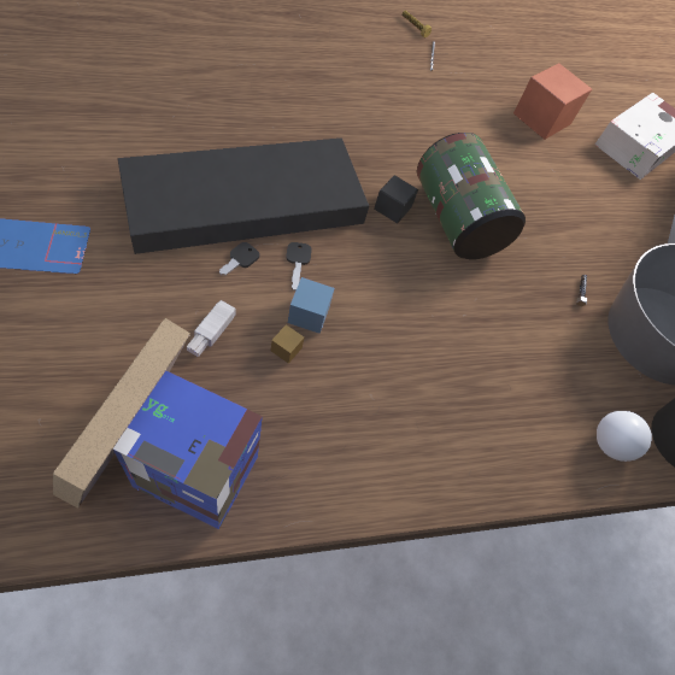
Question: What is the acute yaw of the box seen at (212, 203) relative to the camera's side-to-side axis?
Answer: 17°.

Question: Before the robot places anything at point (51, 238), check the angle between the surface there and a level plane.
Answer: 0°.

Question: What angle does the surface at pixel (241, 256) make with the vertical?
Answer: 90°.

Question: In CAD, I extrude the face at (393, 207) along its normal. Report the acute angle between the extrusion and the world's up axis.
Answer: 89°.

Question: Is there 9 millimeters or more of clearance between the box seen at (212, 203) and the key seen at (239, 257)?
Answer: No.

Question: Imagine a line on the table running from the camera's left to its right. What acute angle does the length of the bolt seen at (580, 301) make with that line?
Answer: 73°.

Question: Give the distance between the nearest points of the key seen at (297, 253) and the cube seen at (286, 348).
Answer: 50 millimeters.

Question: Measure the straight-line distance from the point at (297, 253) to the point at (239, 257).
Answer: 56 millimeters.

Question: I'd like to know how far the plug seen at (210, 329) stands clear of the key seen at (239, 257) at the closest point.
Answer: 35 millimeters.

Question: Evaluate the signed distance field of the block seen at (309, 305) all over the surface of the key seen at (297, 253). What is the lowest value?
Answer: 6 millimeters.

